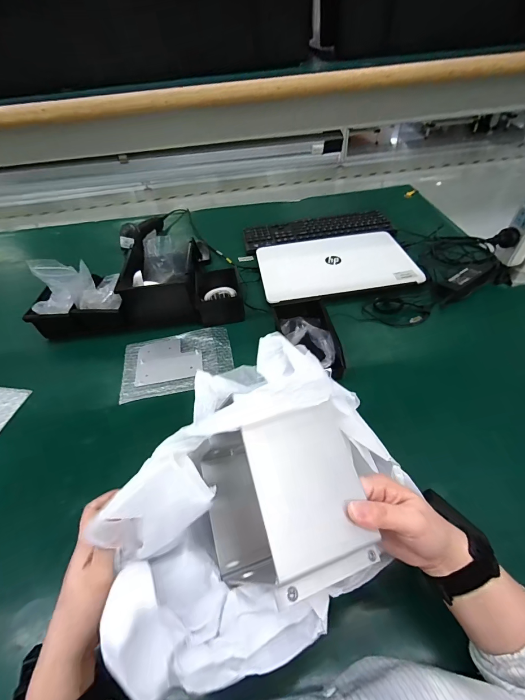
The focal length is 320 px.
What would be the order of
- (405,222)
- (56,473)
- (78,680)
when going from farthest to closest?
(405,222) → (56,473) → (78,680)

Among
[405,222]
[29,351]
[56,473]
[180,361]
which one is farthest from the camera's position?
[405,222]

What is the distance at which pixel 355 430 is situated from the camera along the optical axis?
343 millimetres

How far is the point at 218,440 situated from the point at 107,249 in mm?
1224

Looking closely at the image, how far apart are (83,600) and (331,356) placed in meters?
0.468

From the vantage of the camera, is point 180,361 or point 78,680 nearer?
point 78,680

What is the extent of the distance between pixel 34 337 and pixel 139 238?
1.302 feet

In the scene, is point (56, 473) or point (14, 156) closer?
point (56, 473)

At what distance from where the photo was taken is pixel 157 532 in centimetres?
29.1

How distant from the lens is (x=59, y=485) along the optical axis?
500 millimetres

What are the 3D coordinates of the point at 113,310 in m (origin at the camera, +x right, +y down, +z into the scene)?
(-0.319, -0.084, 0.683)

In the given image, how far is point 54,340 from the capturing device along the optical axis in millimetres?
732

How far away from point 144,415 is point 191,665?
37.1cm

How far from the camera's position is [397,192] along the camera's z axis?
1.112m

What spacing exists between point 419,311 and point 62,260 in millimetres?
1258

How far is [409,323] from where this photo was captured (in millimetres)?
683

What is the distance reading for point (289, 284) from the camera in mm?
787

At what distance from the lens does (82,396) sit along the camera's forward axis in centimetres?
61.1

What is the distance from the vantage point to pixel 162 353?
2.238 ft

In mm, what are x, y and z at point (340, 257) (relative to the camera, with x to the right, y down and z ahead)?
(200, -238, 825)

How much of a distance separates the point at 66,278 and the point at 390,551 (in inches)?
29.89

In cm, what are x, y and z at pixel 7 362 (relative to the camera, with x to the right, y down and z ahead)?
(-57.0, 2.8, 71.4)

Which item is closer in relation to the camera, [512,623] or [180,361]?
[512,623]
